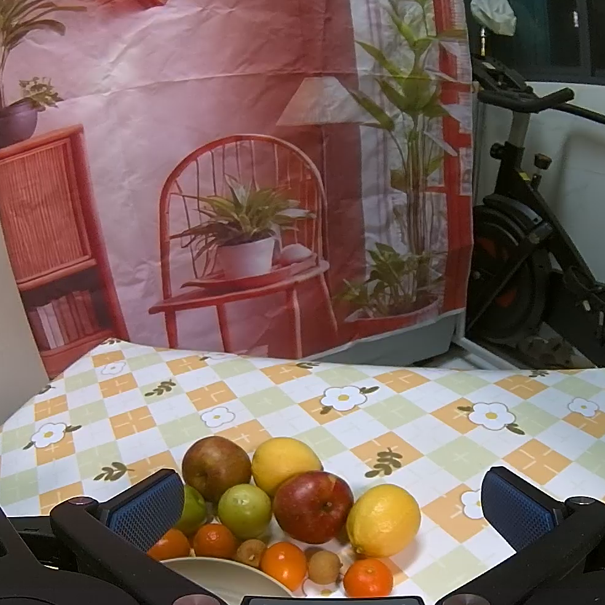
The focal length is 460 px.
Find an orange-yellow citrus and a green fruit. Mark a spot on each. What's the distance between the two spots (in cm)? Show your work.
Orange-yellow citrus: at (286, 465), depth ≈ 39.8 cm
Green fruit: at (245, 511), depth ≈ 36.5 cm
Offset across the image ≈ 4.6 cm
Depth offset = 39.8 - 36.5 = 3.3 cm
Total distance = √(offset across the image² + depth offset²) = √(4.6² + 3.3²) = 5.7 cm
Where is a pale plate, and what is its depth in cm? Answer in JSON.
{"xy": [225, 580], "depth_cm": 32.2}
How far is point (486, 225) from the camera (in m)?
1.358
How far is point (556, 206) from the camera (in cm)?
141.3
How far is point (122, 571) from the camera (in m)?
0.062
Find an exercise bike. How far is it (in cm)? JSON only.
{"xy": [588, 279], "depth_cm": 105.0}
